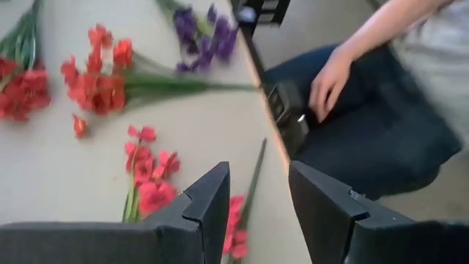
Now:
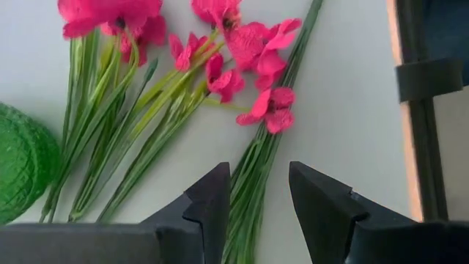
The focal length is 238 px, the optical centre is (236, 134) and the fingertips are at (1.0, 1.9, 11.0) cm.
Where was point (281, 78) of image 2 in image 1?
[239, 226]
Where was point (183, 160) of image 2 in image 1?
out of view
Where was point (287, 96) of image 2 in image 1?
[242, 237]
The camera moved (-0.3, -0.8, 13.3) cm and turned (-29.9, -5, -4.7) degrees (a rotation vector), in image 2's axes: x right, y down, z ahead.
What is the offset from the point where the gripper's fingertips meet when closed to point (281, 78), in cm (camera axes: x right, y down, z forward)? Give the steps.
In image 1: (239, 226)
Lens distortion: small
Without the rotation = (239, 226) rotated by (29.9, 5, 4.7) degrees = (257, 98)
Disparity in x = 257 − 281 = -24 px
Pixels from centre = 257 − 236 = 21 px
Depth = (focal length × move right − pixels from centre × move ahead) ÷ disparity = (238 × (-0.3) − 21 × 13.3) ÷ (-24) = (-71.4 − 279.3) ÷ (-24) = -350.7 ÷ (-24) = 14.6 cm
Right of the camera = (x − centre x) × depth ÷ focal length = (281 − 236) × 14.6 ÷ 238 = 2.8 cm
Down from the camera = (y − centre y) × depth ÷ focal length = (78 − 134) × 14.6 ÷ 238 = -3.4 cm
From the fingertips = (right, down, depth) − fingertips = (2.8, -3.4, 14.6) − (1.0, 1.9, 11.0) = (1.8, -5.3, 3.6) cm
Between the fingers? no
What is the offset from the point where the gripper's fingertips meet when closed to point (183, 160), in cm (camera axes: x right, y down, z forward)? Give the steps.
In image 1: out of view, so can't triangulate
Depth by eye ≈ 15.0 cm
Right of the camera = (x − centre x) × depth ÷ focal length = (183 − 236) × 15.0 ÷ 238 = -3.3 cm
Down from the camera = (y − centre y) × depth ÷ focal length = (160 − 134) × 15.0 ÷ 238 = 1.6 cm
From the fingertips = (right, down, depth) − fingertips = (-3.3, 1.6, 15.0) − (1.0, 1.9, 11.0) = (-4.3, -0.3, 4.0) cm
Between the fingers? no
